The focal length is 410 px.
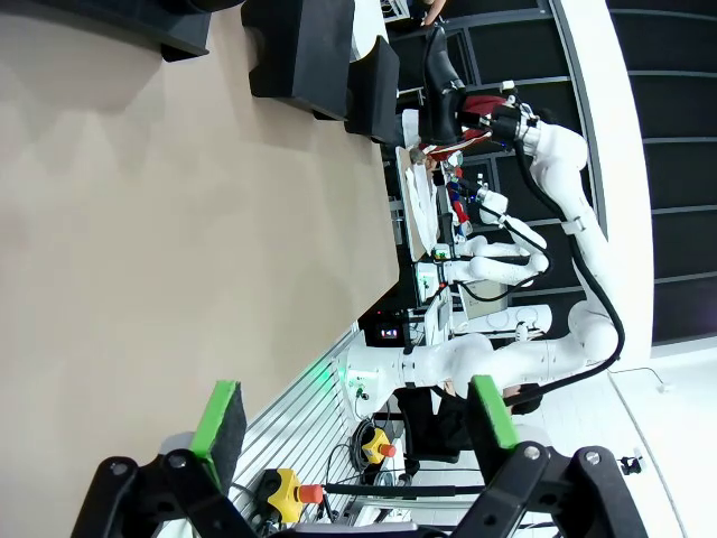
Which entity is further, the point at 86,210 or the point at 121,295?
the point at 121,295

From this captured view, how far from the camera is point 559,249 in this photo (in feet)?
15.273

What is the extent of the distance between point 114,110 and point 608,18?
5405 millimetres

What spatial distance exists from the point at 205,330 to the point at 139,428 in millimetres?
130

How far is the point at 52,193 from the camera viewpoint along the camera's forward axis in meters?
0.234

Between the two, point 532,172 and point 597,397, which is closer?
point 532,172

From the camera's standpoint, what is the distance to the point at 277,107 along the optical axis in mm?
589

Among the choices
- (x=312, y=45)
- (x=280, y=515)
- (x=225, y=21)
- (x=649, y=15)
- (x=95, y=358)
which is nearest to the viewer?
(x=95, y=358)

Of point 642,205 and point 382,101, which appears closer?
point 382,101

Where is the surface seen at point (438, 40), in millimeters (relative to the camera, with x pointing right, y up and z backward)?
(181, 523, -790)

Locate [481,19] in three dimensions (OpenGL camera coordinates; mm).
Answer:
(1604, 3316, -4372)

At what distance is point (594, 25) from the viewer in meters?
3.606

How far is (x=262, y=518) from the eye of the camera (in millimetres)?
621

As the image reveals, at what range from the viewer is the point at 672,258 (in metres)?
3.862

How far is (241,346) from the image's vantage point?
0.453 metres

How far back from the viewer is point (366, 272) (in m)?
0.928

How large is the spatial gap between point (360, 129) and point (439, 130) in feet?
0.588

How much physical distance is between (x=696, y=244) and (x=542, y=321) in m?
2.697

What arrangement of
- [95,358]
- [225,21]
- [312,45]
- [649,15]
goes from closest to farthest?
[95,358]
[225,21]
[312,45]
[649,15]

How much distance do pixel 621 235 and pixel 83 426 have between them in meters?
5.078

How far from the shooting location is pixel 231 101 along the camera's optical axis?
470mm

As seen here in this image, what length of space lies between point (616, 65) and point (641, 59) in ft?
1.131

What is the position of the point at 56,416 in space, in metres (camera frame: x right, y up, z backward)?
(-0.213, -0.100, -0.219)
